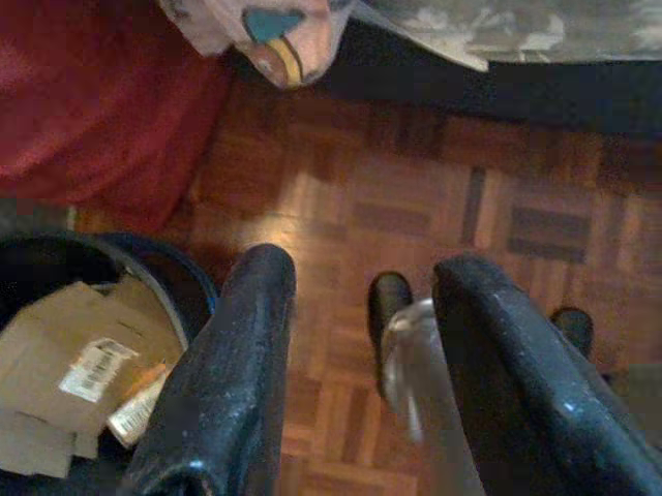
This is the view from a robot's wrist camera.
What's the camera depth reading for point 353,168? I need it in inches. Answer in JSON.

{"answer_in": 26.2}

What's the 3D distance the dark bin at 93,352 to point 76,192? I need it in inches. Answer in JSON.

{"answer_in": 6.9}

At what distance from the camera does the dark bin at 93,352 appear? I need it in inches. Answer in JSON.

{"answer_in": 17.9}

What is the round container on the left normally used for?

It is normally used for holding rubbish or other discarded items.

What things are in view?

Gripper fingers, parquet floor, dark bin, cardboard, red fabric, patterned cloth

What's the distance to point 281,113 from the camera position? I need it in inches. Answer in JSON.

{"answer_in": 26.6}

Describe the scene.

A gripper with two dark fingers points down at a reddish-brown parquet floor. On the left is a dark round container holding cardboard pieces, with red fabric above it. Patterned and greyish material hangs over a dark area at the top.

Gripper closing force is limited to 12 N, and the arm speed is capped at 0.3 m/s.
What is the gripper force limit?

The gripper closing force is limited to 12 N.

